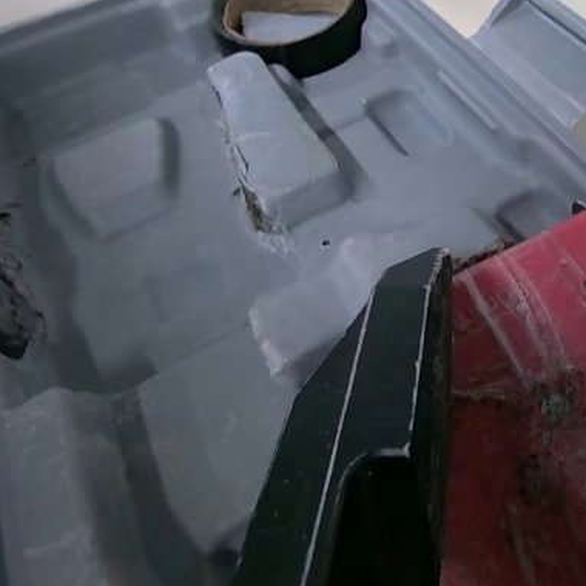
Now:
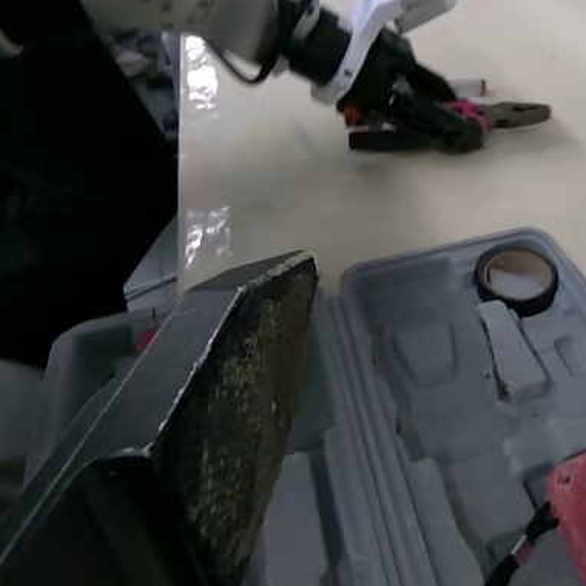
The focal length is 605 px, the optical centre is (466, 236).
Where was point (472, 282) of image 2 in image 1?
[213, 41]
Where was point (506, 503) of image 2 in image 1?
[255, 444]
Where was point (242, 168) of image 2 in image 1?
out of view
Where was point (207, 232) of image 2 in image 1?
out of view
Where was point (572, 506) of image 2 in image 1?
hidden
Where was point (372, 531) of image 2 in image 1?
out of view
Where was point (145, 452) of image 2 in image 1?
on the gripper
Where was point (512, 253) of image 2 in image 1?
out of view
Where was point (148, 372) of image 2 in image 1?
on the gripper
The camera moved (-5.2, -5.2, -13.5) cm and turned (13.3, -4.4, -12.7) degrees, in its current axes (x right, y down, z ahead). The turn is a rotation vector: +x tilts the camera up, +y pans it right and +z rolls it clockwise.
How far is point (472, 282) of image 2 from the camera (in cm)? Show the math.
Same point in image 1: (213, 41)
Lens distortion: small
Corrected for the turn = (213, 41) rotated by (-13.3, 4.4, 12.7) degrees = (307, 148)
Shift in x = 307 - 472 = -165 px
Pixels from centre = 307 - 466 = -159 px
Depth = (focal length × move right - pixels from centre × move ahead) / shift = (605 × (-5.2) - (-159) × (-13.5)) / (-165) = (-3146 - 2146.5) / (-165) = -5292.5 / (-165) = 32.1 cm
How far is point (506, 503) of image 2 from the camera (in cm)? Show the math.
Same point in image 1: (255, 444)
Lens distortion: small
Corrected for the turn = (255, 444) rotated by (-13.3, 4.4, 12.7) degrees = (227, 555)
Shift in x = 227 - 506 = -279 px
Pixels from centre = 227 - 466 = -239 px
Depth = (focal length × move right - pixels from centre × move ahead) / shift = (605 × (-5.2) - (-239) × (-13.5)) / (-279) = (-3146 - 3226.5) / (-279) = -6372.5 / (-279) = 22.8 cm
